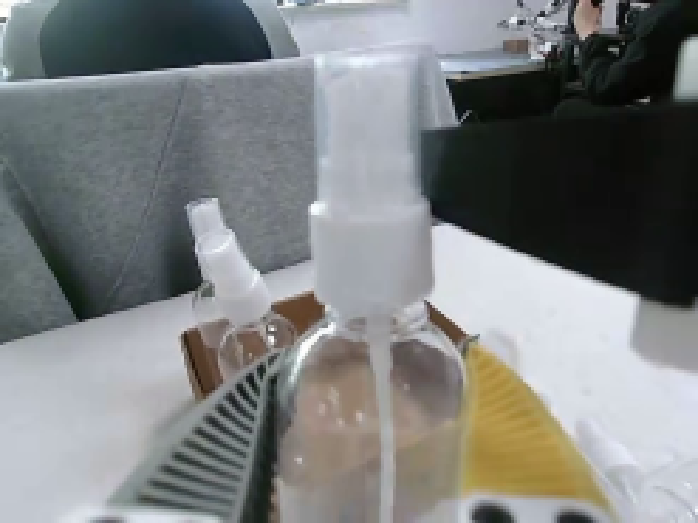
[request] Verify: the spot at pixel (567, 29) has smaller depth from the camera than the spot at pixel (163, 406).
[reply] No
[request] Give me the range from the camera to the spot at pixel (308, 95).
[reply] 47.3 cm
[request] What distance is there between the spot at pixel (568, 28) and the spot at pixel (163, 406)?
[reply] 243.7 cm
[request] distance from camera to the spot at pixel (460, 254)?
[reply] 48.4 cm
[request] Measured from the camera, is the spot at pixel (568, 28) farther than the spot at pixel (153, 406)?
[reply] Yes
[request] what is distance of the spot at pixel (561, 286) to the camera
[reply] 41.5 cm
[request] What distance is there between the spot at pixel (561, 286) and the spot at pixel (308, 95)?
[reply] 28.9 cm
